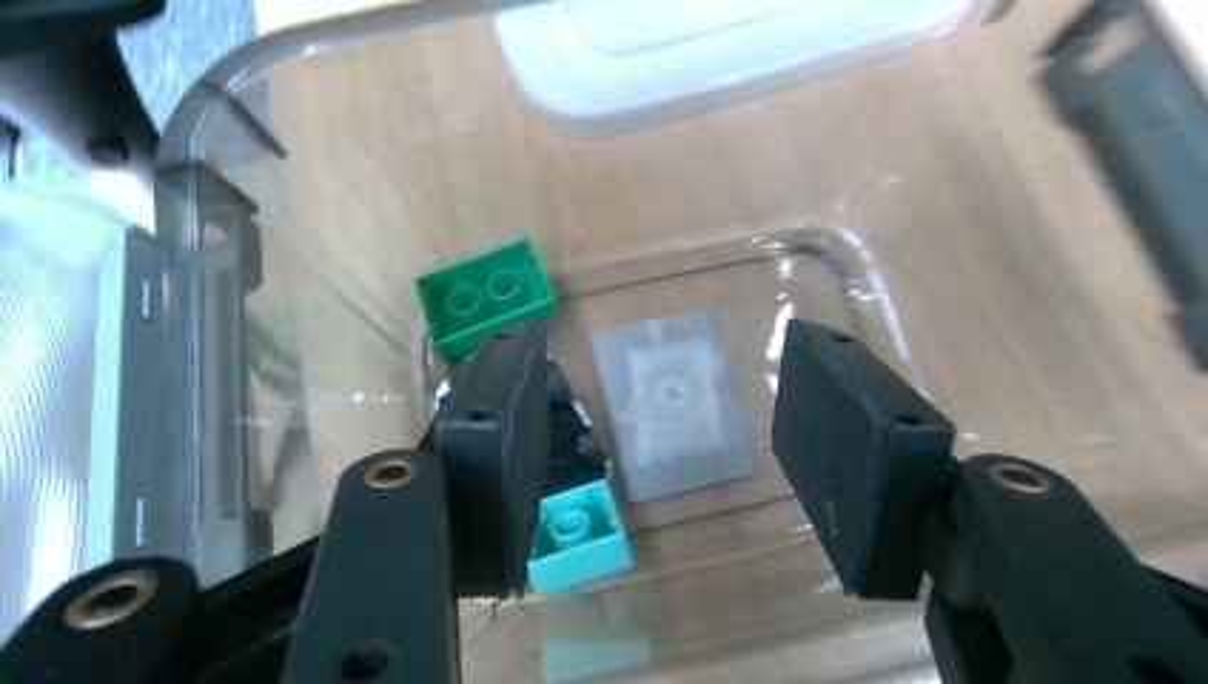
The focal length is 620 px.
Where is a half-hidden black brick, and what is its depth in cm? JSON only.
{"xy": [574, 428], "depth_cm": 21.1}
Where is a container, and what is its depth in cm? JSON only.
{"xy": [215, 129], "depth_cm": 14.6}
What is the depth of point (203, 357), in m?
0.138
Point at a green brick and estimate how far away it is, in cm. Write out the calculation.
Pixel: (485, 294)
Edge pixels: (428, 324), (548, 277)
Apparent size = √((548 − 428)² + (324 − 277)²) = 129 px
Real size ≈ 4.9 cm
Distance from the camera = focal length × real size ÷ apparent size = 620 × 4.9 ÷ 129 = 23.6 cm
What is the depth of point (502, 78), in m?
0.303
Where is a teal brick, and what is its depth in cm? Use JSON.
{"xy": [576, 531], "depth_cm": 20.5}
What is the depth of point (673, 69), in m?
0.298
